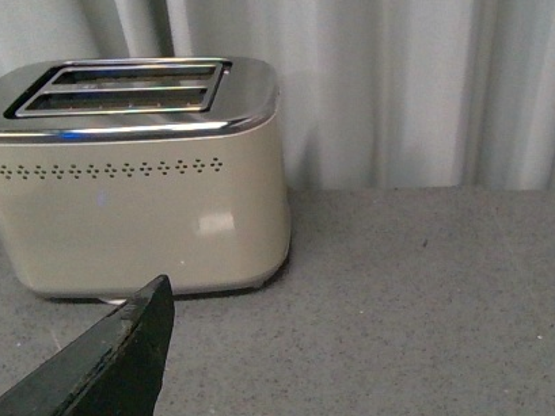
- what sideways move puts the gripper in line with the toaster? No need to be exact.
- From here, 17 cm to the left.
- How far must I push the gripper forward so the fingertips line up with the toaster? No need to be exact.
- 28 cm ahead.
